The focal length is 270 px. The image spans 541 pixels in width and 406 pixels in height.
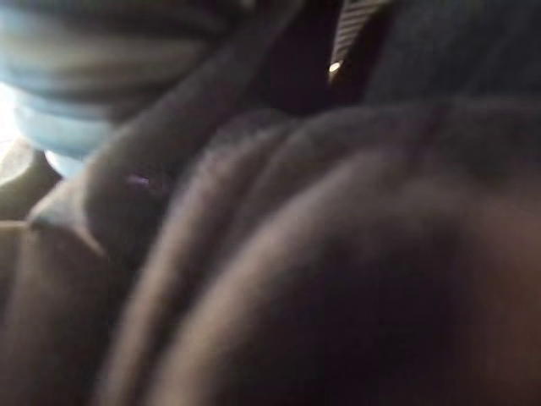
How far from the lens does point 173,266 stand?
0.07 meters

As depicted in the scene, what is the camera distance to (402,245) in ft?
0.19

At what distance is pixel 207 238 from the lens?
0.07 m

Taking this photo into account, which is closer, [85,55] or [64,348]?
[64,348]

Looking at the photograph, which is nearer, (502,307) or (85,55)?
(502,307)

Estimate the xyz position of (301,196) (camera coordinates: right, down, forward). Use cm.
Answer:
(1.1, -0.5, 6.8)

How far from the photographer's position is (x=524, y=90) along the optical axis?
0.08m

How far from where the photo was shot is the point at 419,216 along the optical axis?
0.06 meters

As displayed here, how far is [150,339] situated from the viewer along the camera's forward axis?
6.2 cm

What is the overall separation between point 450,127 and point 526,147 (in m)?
0.02

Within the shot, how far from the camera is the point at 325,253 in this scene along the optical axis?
0.200ft

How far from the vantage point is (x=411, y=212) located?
0.06m

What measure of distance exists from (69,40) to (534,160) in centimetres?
12.7

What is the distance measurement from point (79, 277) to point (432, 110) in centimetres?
9.0

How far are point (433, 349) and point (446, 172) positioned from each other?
3.9cm

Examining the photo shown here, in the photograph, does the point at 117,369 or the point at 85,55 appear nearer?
the point at 117,369

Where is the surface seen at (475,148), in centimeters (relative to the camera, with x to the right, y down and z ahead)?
(5.2, -1.6, 6.4)

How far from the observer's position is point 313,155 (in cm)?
7.3

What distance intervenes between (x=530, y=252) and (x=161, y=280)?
8.0 centimetres

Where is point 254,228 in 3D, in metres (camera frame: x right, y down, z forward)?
(-0.001, 0.003, 0.068)
